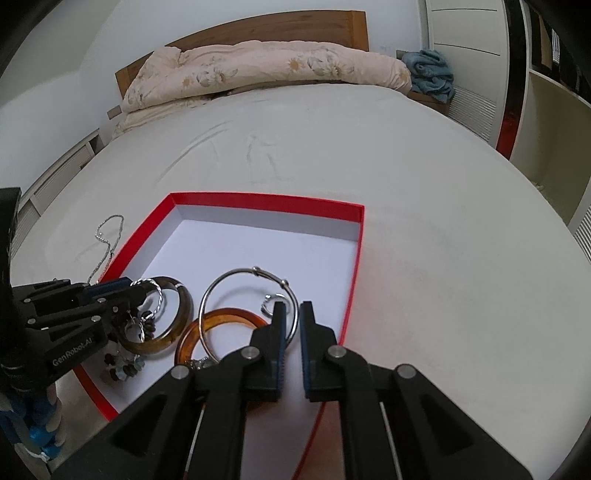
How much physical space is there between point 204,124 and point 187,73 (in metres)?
0.675

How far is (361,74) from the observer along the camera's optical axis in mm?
763

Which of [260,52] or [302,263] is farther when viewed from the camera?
[260,52]

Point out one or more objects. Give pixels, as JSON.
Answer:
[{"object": "thin silver hoop", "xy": [222, 281]}, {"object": "amber bangle", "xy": [229, 316]}]

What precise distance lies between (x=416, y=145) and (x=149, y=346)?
0.456m

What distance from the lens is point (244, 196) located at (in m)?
0.193

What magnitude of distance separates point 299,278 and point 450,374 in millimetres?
134

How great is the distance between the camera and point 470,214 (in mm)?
203

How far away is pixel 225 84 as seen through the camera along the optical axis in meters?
0.844

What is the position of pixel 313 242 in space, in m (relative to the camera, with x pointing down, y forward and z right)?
(-0.003, 0.188, 0.017)

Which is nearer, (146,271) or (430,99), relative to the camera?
(146,271)

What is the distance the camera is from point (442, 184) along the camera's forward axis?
0.803ft

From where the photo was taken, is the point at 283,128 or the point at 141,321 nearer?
the point at 141,321

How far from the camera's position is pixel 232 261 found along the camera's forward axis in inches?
7.32

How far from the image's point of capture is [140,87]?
2.764ft

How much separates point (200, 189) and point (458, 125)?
26.32 inches

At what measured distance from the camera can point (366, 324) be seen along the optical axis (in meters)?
0.142

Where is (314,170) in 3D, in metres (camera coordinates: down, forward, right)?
(-0.099, 0.285, 0.029)
